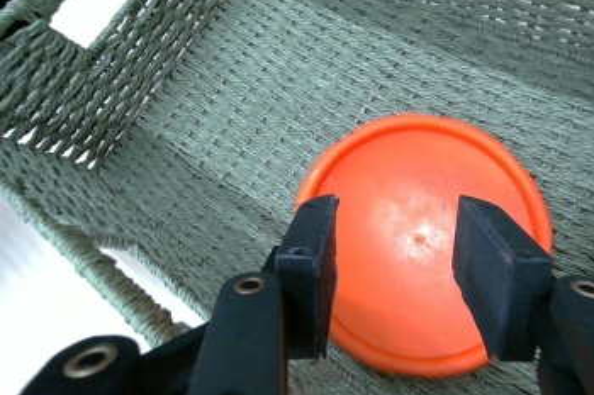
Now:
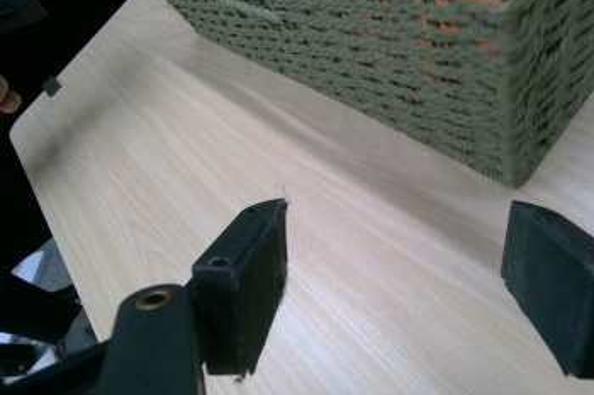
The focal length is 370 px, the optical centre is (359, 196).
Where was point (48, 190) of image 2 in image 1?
out of view
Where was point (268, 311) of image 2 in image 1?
on the gripper
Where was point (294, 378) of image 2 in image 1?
out of view
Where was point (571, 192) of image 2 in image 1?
out of view
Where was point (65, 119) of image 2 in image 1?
out of view
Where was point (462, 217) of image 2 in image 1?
out of view
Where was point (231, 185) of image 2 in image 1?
out of view
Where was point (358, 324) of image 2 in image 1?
out of view
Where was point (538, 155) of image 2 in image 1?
out of view
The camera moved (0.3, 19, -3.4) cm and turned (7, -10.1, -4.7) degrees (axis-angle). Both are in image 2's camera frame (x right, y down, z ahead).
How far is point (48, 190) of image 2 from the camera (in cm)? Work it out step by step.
Same point in image 1: out of view, so can't triangulate
Depth by eye ≈ 40.0 cm
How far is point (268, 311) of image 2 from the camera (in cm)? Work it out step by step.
Same point in image 1: it moves with the camera, so can't triangulate
Depth by eye ≈ 8.4 cm
